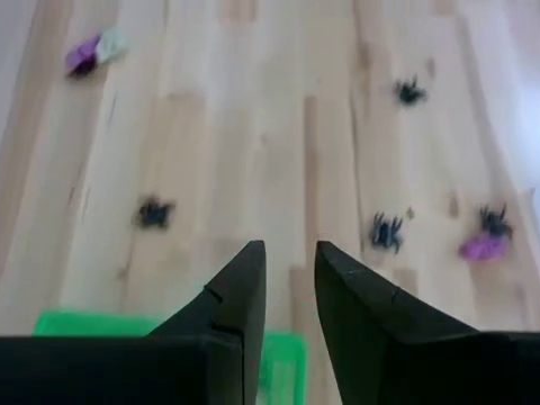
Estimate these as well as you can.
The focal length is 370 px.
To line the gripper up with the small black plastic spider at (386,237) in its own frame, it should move 9 centimeters right and 7 centimeters down.
